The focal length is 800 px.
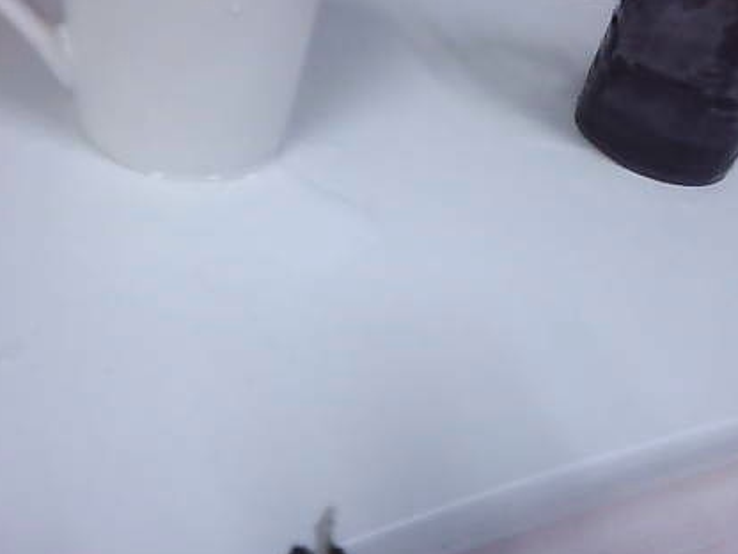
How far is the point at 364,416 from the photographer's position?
8.07 inches

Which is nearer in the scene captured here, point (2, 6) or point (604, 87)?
point (2, 6)

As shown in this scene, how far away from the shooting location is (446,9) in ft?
1.343

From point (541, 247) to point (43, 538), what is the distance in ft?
0.578

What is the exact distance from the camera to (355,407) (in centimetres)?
20.7

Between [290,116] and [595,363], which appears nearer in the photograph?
[595,363]

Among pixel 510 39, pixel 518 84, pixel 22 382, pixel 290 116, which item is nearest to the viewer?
pixel 22 382

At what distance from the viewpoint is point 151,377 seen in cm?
20.1

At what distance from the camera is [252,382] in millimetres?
206

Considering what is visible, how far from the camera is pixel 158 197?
25.2 cm

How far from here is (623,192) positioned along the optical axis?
312 millimetres

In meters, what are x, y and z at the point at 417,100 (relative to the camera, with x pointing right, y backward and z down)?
(0.020, -0.332, -0.073)

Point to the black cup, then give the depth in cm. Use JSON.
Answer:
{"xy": [714, 27], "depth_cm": 28.1}

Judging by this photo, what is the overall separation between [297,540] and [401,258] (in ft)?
0.339

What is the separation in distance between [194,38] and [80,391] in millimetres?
101

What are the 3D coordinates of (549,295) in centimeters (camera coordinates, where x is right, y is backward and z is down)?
(5.8, -25.6, 0.6)

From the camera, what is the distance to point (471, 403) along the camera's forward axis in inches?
8.48

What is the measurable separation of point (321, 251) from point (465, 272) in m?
0.046
